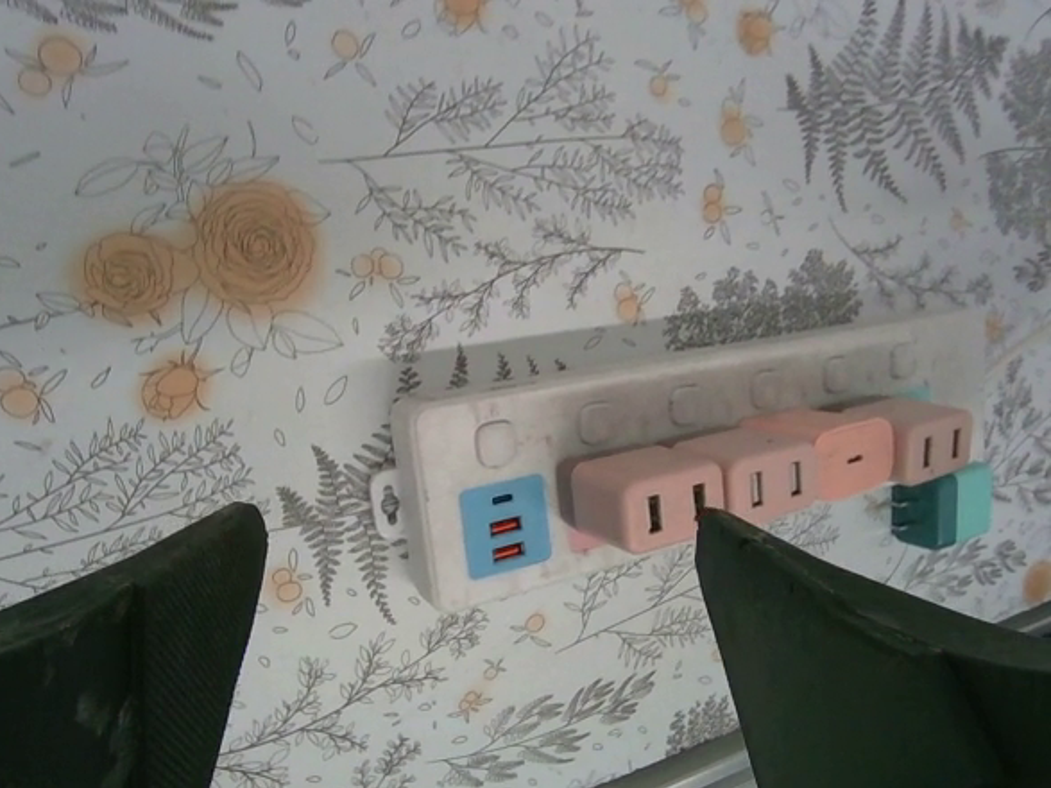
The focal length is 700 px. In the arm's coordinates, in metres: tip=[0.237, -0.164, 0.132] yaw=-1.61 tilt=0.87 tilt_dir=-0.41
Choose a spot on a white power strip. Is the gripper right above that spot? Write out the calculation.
White power strip: at (461, 439)
Going straight down, the gripper lands at: (348, 458)
Offset right in the picture ≈ 0.033 m
Offset up in the picture ≈ 0.008 m
Picture right, in the arm's axes = (cos(yaw), sin(yaw)) = (cos(-1.61), sin(-1.61)) = (-0.039, -0.999)
Picture up, in the arm's axes = (-sin(yaw), cos(yaw)) = (0.999, -0.039)
Move = offset right * picture right + offset up * picture up = 0.033 * (-0.039, -0.999) + 0.008 * (0.999, -0.039) = (0.007, -0.033) m
Target = tip + move = (0.237, -0.164) + (0.007, -0.033) = (0.244, -0.197) m
Length of the move = sqrt(0.007^2 + (-0.033)^2) = 0.034 m
Lined up (within 0.02 m)? 0.034 >= 0.02, so no
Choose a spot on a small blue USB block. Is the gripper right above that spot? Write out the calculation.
Small blue USB block: at (504, 514)
Going straight down, the gripper lands at: (348, 458)
Offset right in the picture ≈ 0.050 m
Offset up in the picture ≈ -0.020 m
Picture right, in the arm's axes = (cos(yaw), sin(yaw)) = (cos(-1.61), sin(-1.61)) = (-0.039, -0.999)
Picture up, in the arm's axes = (-sin(yaw), cos(yaw)) = (0.999, -0.039)
Move = offset right * picture right + offset up * picture up = 0.050 * (-0.039, -0.999) + (-0.020) * (0.999, -0.039) = (-0.022, -0.049) m
Target = tip + move = (0.237, -0.164) + (-0.022, -0.049) = (0.215, -0.213) m
Length of the move = sqrt((-0.022)^2 + (-0.049)^2) = 0.054 m
Lined up (within 0.02 m)? 0.054 >= 0.02, so no
